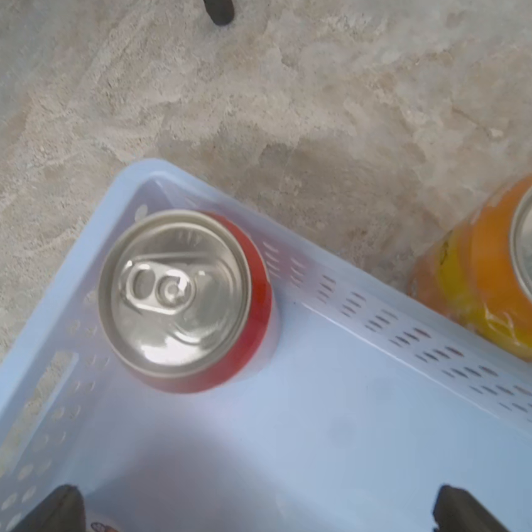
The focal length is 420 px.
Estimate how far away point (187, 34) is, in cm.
30.8
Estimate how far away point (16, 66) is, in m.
0.319
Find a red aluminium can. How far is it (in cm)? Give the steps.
Pixel: (190, 319)
Opposite edges: (153, 214), (216, 385)
Apparent size = sqrt((216 - 153)**2 + (385 - 214)**2) = 182 px
True size ~ 6.2 cm
Distance from the camera = focal length * true size / apparent size = 420 * 6.2 / 182 = 14.3 cm
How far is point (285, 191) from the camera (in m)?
0.275
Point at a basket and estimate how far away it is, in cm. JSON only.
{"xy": [265, 484], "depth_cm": 23.7}
